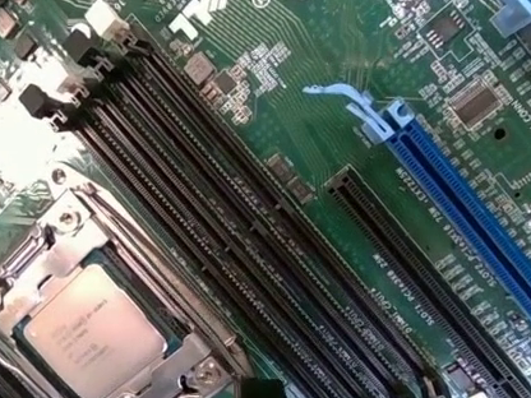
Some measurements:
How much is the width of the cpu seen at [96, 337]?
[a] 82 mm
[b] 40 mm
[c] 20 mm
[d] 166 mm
[b]
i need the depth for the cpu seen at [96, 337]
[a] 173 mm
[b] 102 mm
[a]
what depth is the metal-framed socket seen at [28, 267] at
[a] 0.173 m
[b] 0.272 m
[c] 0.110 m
[a]
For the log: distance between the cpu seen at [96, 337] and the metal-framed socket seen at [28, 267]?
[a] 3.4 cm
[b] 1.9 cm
[a]
